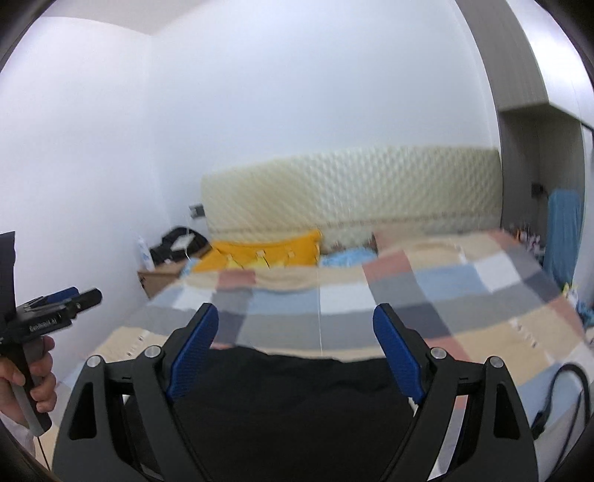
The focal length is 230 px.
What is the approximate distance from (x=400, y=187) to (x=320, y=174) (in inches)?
16.51

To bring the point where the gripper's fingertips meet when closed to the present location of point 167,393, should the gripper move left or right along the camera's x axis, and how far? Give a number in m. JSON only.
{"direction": "left", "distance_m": 0.043}

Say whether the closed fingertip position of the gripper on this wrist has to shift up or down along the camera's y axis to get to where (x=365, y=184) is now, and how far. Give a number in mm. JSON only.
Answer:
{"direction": "up", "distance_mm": 345}

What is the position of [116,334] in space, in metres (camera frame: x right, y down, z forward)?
(-0.741, 0.374, 0.682)

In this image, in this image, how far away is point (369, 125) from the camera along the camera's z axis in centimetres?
106.2

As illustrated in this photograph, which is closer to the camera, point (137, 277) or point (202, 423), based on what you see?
point (202, 423)

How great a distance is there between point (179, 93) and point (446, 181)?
179.5 cm

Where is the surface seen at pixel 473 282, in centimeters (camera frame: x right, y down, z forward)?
(68.1, 14.2, 65.8)

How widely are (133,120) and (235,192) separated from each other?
1.025m

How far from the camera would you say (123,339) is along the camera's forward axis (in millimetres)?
652

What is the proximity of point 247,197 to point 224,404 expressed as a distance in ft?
3.661

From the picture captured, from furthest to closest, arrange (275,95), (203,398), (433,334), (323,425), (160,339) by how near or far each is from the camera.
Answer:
(275,95), (160,339), (433,334), (203,398), (323,425)

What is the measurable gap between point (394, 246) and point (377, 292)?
28.8cm

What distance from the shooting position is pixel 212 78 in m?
1.135

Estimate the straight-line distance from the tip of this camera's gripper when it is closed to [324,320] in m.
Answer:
0.607

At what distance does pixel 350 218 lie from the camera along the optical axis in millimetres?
1159

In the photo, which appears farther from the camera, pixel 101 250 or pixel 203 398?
pixel 101 250

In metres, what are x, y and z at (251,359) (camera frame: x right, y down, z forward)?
(-0.082, 0.222, 0.397)

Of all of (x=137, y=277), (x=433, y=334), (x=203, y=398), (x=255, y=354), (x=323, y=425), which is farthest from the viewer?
(x=137, y=277)

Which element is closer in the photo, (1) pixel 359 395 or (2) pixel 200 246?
(1) pixel 359 395

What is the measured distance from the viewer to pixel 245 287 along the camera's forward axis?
0.929 metres

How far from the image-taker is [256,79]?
3.593ft

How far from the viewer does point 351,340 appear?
1.935 feet

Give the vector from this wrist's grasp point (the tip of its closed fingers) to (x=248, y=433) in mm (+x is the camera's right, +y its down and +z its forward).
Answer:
(-68, 240, 114)

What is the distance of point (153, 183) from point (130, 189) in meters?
0.235

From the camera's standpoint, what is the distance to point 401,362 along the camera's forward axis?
7.6cm

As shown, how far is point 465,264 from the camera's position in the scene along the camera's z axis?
73.1cm
